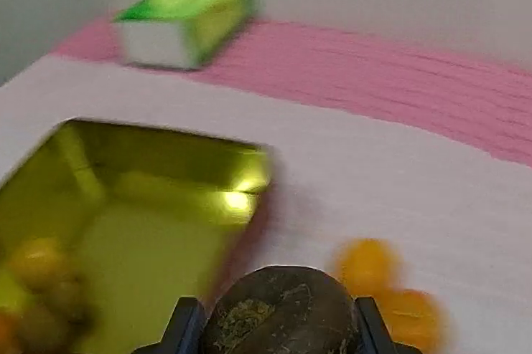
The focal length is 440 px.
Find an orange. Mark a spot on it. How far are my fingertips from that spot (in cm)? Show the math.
Where the fingertips would meet: pixel (278, 319), depth ≈ 12.9 cm
Orange: pixel (367, 265), depth ≈ 20.8 cm
Ahead = object depth − fingertip depth = 20.8 − 12.9 = 7.9 cm
Right of the fingertips ≈ 4.4 cm
Down from the fingertips ≈ -0.4 cm
Total distance = √(ahead² + right² + down²) = √(7.9² + 4.4² + (-0.4)²) = 9.1 cm
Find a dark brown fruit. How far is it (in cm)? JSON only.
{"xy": [279, 336], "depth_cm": 9.2}
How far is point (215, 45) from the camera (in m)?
0.430
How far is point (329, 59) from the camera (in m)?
0.404
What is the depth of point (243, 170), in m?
0.265
